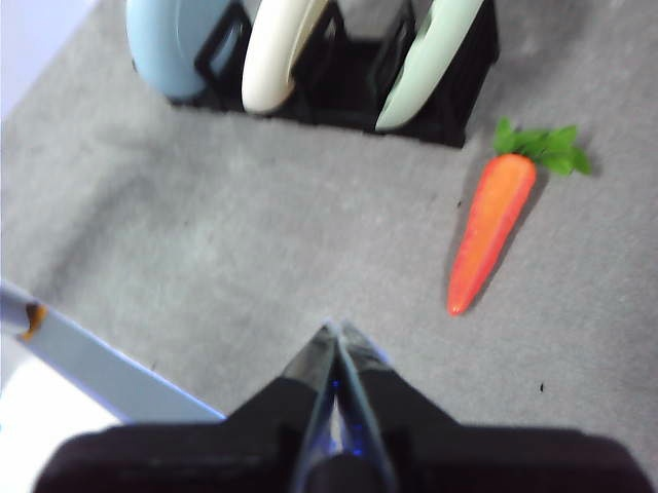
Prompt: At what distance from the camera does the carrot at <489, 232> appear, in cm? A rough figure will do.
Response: 37cm

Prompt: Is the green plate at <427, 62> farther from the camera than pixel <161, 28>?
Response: nope

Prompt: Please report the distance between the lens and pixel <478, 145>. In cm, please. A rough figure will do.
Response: 44cm

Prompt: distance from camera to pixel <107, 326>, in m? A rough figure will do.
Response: 0.50m

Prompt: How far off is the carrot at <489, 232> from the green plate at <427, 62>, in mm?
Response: 138mm

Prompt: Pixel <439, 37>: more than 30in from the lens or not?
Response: nope

